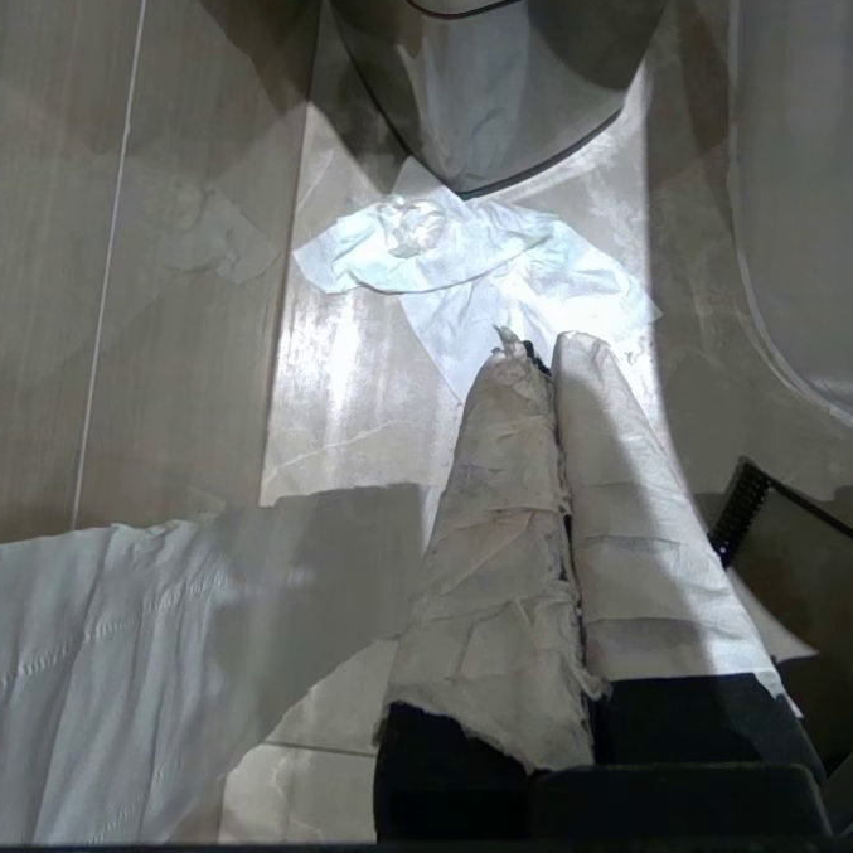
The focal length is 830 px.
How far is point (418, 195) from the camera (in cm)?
62.9
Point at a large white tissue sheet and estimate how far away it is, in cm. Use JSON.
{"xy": [486, 265], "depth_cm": 63.1}
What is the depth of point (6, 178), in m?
0.289
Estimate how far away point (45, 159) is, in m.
0.309
